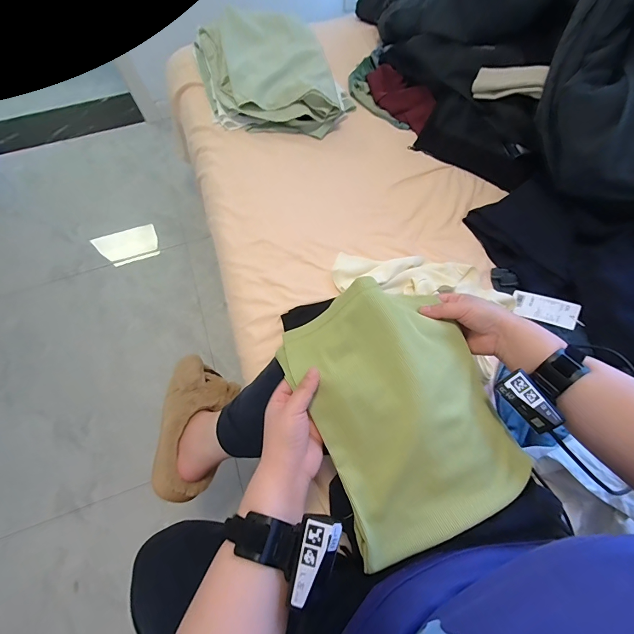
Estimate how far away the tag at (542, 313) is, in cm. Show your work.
Edges: (512, 297), (580, 313)
Physical size ≈ 13.0 cm
Size in the image = √((580 - 512)² + (313 - 297)²) = 70 px
Focal length ≈ 330 px
Depth = focal length × physical size / size in the image = 330 × 13.0 / 70 = 61.3 cm
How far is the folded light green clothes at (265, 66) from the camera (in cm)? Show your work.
Edges: (208, 100), (353, 100)
Physical size ≈ 37.0 cm
Size in the image = 353 - 208 = 145 px
Depth = focal length × physical size / size in the image = 330 × 37.0 / 145 = 84.2 cm
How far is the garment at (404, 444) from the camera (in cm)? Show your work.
Edges: (338, 297), (457, 536)
Physical size ≈ 31.0 cm
Size in the image = √((457 - 338)² + (536 - 297)²) = 267 px
Depth = focal length × physical size / size in the image = 330 × 31.0 / 267 = 38.3 cm
